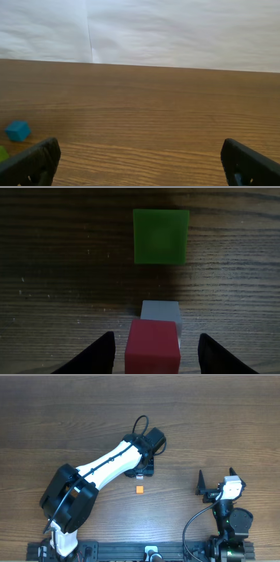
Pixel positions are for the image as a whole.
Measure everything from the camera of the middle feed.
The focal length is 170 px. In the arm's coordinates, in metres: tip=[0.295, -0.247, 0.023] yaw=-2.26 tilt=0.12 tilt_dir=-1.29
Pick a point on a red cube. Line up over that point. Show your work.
Red cube: at (151, 346)
Where the gripper would land: (154, 343)
Offset right in the image: about -0.001 m
Offset up in the image: about 0.011 m
Image right, in the arm's axes = (cos(yaw), sin(yaw)) = (cos(-2.26), sin(-2.26)) = (-0.636, -0.772)
Image up, in the arm's axes = (-sin(yaw), cos(yaw)) = (0.772, -0.636)
Move = offset right * image right + offset up * image up = -0.001 * (-0.636, -0.772) + 0.011 * (0.772, -0.636) = (0.009, -0.006) m
New position = tip + move = (0.295, -0.247) + (0.009, -0.006) = (0.304, -0.253) m
Length of the move = sqrt(0.009^2 + (-0.006)^2) = 0.011 m
Lined up to begin with (within 0.02 m)? 0.011 < 0.02, so yes
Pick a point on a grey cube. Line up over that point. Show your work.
Grey cube: at (162, 312)
Where the gripper would land: (154, 343)
Offset right in the image: about 0.005 m
Offset up in the image: about 0.009 m
Image right, in the arm's axes = (cos(yaw), sin(yaw)) = (cos(-2.26), sin(-2.26)) = (-0.636, -0.772)
Image up, in the arm's axes = (-sin(yaw), cos(yaw)) = (0.772, -0.636)
Move = offset right * image right + offset up * image up = 0.005 * (-0.636, -0.772) + 0.009 * (0.772, -0.636) = (0.004, -0.010) m
New position = tip + move = (0.295, -0.247) + (0.004, -0.010) = (0.299, -0.257) m
Length of the move = sqrt(0.004^2 + (-0.010)^2) = 0.011 m
Lined up to begin with (within 0.02 m)? 0.011 < 0.02, so yes
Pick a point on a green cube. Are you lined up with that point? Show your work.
Green cube: at (161, 235)
Where the gripper would land: (154, 343)
Offset right in the image: about 0.004 m
Offset up in the image: about 0.059 m
Image right, in the arm's axes = (cos(yaw), sin(yaw)) = (cos(-2.26), sin(-2.26)) = (-0.636, -0.772)
Image up, in the arm's axes = (-sin(yaw), cos(yaw)) = (0.772, -0.636)
Move = offset right * image right + offset up * image up = 0.004 * (-0.636, -0.772) + 0.059 * (0.772, -0.636) = (0.043, -0.041) m
New position = tip + move = (0.295, -0.247) + (0.043, -0.041) = (0.338, -0.288) m
Length of the move = sqrt(0.043^2 + (-0.041)^2) = 0.059 m
Lined up (within 0.02 m)? 0.059 >= 0.02, so no
